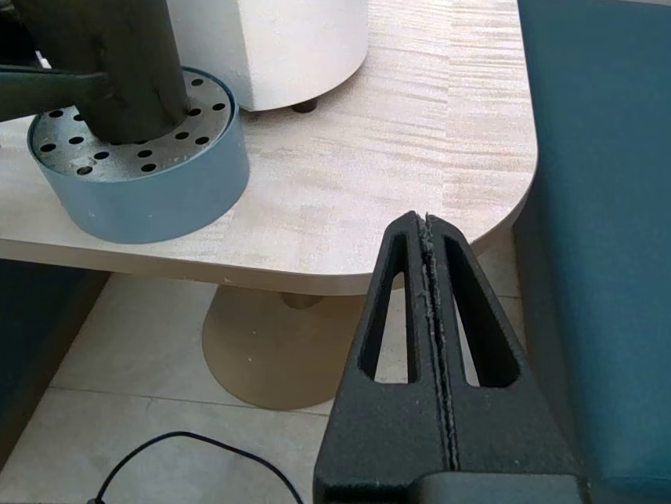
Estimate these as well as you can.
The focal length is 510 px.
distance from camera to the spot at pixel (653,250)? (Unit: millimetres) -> The z-distance from the camera to the spot at pixel (653,250) is 662 millimetres.
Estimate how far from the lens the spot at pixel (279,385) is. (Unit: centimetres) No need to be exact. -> Seen from the camera, the spot at pixel (279,385) lies at a depth of 103 centimetres.
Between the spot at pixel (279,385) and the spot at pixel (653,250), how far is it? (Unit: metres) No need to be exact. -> The 3D distance between the spot at pixel (653,250) and the spot at pixel (279,385) comes to 0.72 metres.
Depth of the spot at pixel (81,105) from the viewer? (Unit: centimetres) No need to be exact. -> The depth of the spot at pixel (81,105) is 26 centimetres.
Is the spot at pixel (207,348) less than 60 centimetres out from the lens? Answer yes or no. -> no
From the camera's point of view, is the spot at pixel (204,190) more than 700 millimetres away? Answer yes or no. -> no
